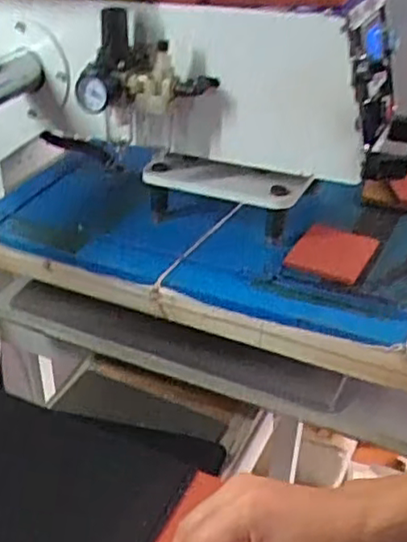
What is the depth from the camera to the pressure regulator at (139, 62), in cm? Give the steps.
Opposite edges: (75, 83), (219, 83)
True span parallel to the image plane ≈ 15.0 cm
Span in the image = 219 − 75 = 144 px
Focal length ≈ 640 px
Distance = focal length × true span / span in the image = 640 × 15.0 / 144 = 66.7 cm
